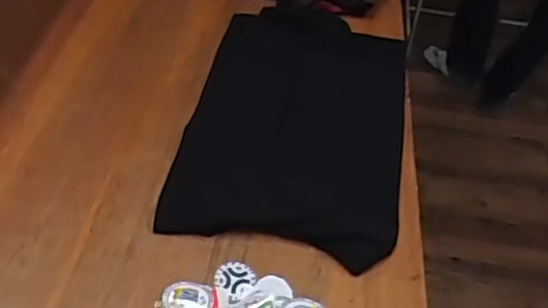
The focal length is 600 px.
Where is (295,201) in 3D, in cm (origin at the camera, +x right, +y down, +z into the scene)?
(4.0, 8.9, 113.0)

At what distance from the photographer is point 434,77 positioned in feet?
7.821

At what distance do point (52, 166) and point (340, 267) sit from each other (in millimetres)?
459

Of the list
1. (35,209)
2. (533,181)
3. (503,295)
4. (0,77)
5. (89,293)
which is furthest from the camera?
(533,181)

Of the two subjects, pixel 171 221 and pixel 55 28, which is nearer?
pixel 171 221

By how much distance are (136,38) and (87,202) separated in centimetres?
40.9

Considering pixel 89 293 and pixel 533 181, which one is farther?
pixel 533 181

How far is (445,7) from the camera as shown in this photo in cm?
253.3

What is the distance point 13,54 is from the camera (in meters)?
1.040

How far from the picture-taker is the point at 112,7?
1185 mm

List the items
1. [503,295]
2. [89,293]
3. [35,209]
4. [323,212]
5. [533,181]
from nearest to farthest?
[89,293] → [35,209] → [323,212] → [503,295] → [533,181]

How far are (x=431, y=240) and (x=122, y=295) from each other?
1248mm

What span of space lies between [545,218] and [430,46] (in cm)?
82.6

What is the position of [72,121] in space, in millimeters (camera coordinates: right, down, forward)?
(-334, -54, 983)

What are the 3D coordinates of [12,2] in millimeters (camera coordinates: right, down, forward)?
(-510, -298, 1150)

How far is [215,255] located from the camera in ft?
2.727

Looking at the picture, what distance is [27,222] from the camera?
0.850 meters

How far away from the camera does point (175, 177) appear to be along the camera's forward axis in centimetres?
107.2

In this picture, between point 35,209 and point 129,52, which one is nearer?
point 35,209

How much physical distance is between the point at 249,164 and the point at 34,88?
0.409 meters

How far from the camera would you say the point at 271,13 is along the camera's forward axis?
1.203 meters

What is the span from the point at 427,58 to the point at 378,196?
134.6 cm

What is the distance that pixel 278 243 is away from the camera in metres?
0.857
